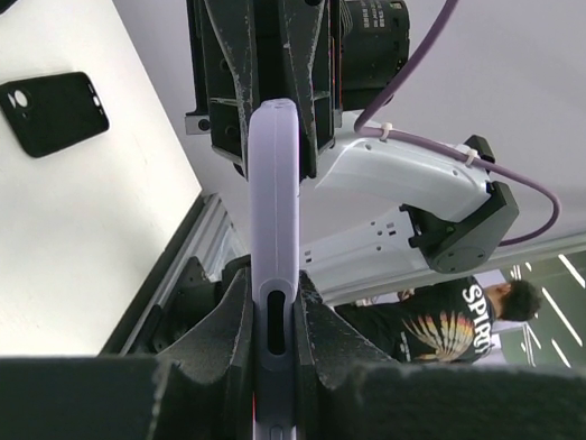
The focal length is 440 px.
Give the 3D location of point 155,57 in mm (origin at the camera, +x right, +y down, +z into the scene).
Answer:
(-227, -266, 721)

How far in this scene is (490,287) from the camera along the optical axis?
84.45 inches

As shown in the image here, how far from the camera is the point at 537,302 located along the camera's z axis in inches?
79.85

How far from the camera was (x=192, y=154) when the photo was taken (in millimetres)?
803

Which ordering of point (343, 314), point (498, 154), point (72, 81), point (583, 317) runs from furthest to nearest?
1. point (583, 317)
2. point (343, 314)
3. point (498, 154)
4. point (72, 81)

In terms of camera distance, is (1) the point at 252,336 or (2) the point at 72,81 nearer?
(1) the point at 252,336

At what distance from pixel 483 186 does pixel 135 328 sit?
40.7cm

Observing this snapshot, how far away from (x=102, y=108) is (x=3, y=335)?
0.308 meters

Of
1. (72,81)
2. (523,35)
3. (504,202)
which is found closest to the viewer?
(504,202)

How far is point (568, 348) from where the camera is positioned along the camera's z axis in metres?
3.942

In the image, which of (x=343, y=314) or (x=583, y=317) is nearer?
(x=343, y=314)

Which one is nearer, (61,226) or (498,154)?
(61,226)

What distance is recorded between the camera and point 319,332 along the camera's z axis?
9.0 cm

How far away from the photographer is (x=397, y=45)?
27.8 centimetres

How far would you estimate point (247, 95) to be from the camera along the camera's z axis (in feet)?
0.567

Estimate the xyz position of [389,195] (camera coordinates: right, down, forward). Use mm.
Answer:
(86, -21, 398)

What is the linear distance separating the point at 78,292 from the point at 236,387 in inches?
16.81

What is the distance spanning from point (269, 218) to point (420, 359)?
2.102 m

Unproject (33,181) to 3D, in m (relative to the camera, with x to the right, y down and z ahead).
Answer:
(-0.252, -0.037, 0.418)

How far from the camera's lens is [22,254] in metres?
0.384

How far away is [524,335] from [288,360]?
4.345 m

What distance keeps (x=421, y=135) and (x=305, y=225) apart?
0.285m

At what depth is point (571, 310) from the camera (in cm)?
382.3
